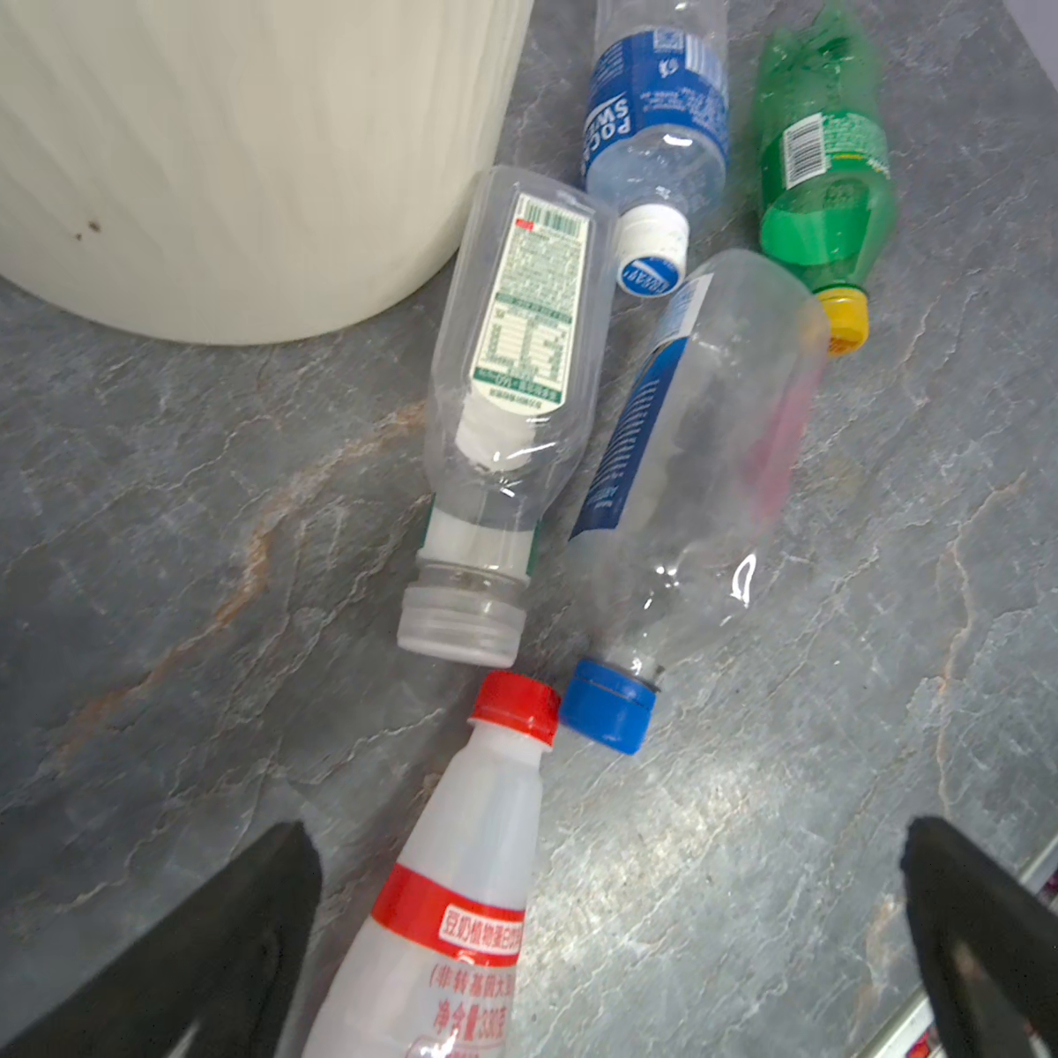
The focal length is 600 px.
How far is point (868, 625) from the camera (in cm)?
28.4
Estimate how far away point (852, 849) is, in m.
0.256
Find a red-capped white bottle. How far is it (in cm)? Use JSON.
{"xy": [424, 982], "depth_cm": 15.9}
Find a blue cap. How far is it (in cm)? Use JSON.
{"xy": [607, 699], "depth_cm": 19.3}
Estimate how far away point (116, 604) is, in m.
0.198
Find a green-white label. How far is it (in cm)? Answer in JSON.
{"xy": [525, 346], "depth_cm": 19.7}
